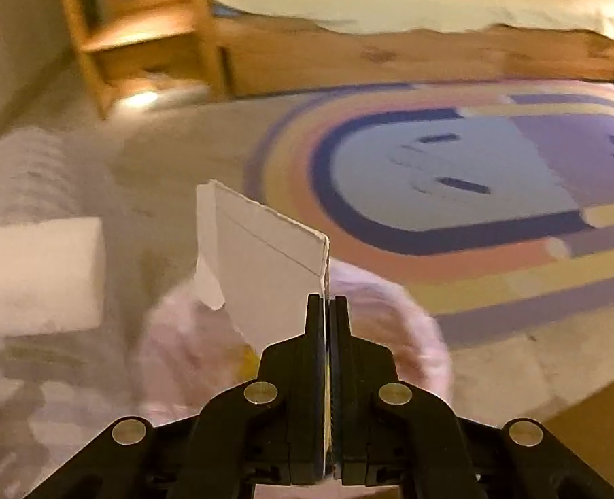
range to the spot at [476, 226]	0.821 m.
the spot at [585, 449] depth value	0.250 m.
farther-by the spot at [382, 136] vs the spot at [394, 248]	0.264 m.
